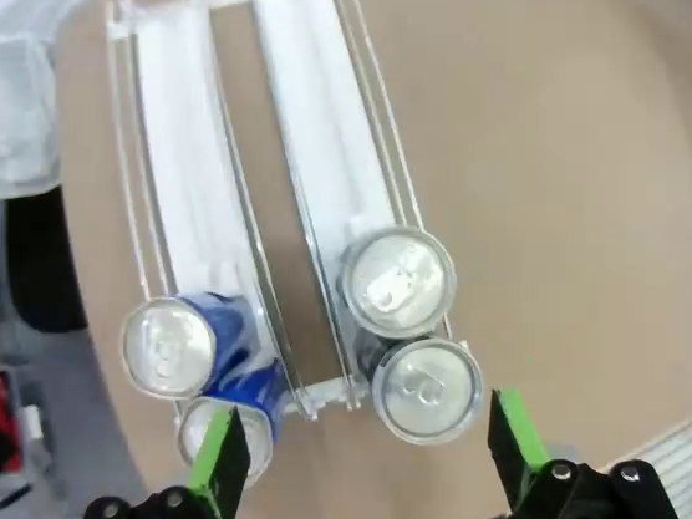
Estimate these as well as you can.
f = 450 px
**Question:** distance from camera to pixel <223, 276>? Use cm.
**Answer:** 34.1 centimetres

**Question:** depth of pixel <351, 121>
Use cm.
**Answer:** 35.7 centimetres

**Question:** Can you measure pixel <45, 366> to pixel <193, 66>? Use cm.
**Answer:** 128.7 centimetres

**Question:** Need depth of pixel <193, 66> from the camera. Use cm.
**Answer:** 35.2 centimetres

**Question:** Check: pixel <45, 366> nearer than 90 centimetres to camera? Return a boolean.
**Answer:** false

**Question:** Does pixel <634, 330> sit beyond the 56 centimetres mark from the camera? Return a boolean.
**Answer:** false

